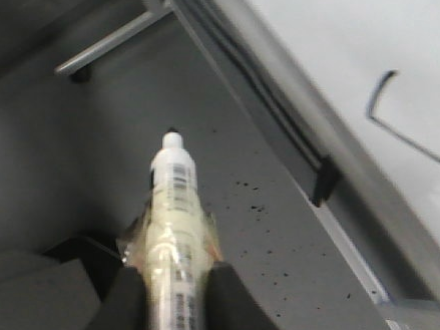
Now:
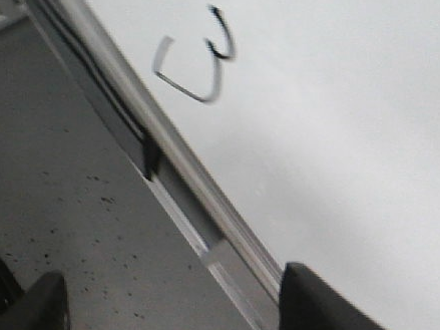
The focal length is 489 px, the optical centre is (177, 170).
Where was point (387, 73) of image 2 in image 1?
out of view
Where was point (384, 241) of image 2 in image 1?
out of view
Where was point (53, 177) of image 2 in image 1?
[201, 178]
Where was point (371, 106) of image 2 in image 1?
out of view
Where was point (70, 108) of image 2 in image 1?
[222, 107]
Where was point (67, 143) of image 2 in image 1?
[217, 144]
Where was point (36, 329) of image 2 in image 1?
on the gripper
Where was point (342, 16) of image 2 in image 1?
out of view
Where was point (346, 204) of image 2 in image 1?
out of view
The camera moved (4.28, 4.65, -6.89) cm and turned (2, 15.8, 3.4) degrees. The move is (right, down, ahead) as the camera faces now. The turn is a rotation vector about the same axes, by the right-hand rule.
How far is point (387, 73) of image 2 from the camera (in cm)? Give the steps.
Same point in image 1: out of view, so can't triangulate
Depth by eye ≈ 22.6 cm
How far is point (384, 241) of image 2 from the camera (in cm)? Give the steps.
Same point in image 1: out of view, so can't triangulate
Depth by eye ≈ 25.6 cm
